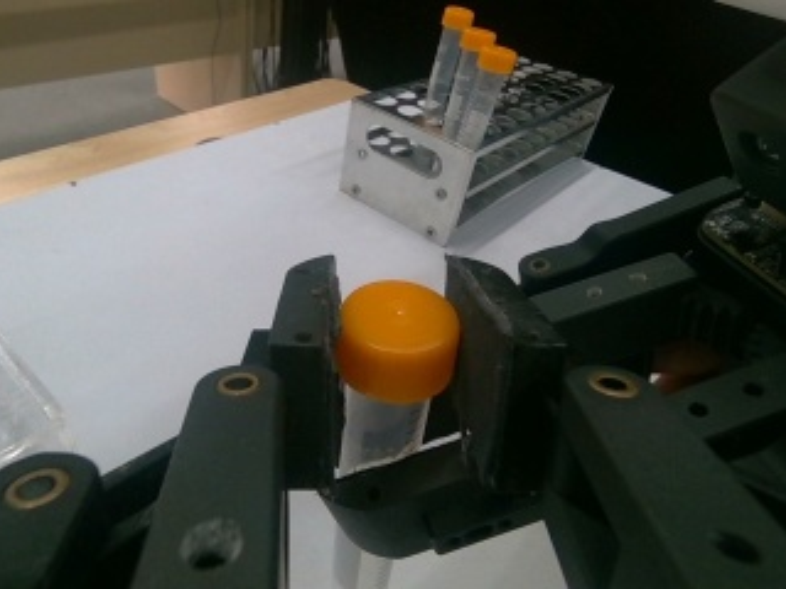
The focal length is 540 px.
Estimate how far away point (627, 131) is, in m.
1.029
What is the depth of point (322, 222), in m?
0.383
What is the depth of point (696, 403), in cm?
9.6
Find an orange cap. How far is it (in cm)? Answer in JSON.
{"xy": [399, 322], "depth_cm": 9.6}
